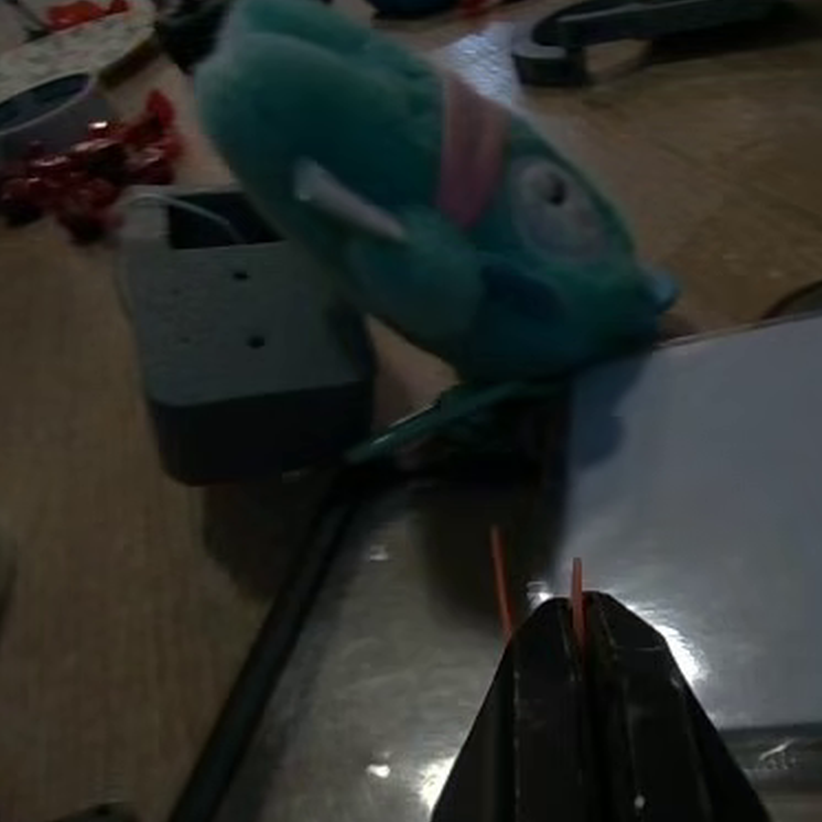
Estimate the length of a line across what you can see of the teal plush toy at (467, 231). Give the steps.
Physical size ~ 9.9 cm
Opposite edges: (216, 51), (631, 349)
Size in pixels = sqrt((631 - 216)**2 + (349 - 51)**2) = 511 px
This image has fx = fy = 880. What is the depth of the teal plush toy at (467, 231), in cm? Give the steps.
Distance from the camera = focal length * physical size / size in pixels = 880 * 9.9 / 511 = 17.0 cm
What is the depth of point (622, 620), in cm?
9.8
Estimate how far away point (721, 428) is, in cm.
16.8
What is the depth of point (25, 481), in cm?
25.4
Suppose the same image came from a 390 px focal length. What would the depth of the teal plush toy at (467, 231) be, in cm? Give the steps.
Distance from the camera = focal length * physical size / size in pixels = 390 * 9.9 / 511 = 7.6 cm
